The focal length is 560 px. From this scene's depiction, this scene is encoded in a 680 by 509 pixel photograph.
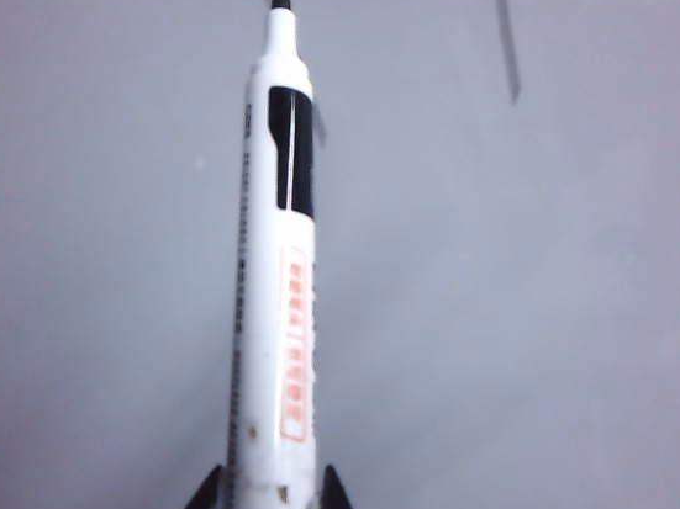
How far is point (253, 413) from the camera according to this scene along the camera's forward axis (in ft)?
0.283

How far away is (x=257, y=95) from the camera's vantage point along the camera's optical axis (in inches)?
4.24

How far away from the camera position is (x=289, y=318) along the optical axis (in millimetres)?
92

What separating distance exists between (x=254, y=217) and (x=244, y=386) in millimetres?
29

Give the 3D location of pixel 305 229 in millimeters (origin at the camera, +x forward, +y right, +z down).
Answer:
(101, -6, -4)

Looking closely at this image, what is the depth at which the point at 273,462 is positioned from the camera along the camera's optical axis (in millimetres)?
84

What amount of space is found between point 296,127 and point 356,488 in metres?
0.288

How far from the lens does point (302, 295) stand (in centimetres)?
9.6

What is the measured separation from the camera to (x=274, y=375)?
8.8cm

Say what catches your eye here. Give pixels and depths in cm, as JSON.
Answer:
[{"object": "marker pen", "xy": [278, 286], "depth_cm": 9.4}]

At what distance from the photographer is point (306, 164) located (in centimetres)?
10.6

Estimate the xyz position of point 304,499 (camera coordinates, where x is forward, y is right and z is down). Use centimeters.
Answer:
(8.3, -0.5, 3.6)

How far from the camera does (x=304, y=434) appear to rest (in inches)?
3.49
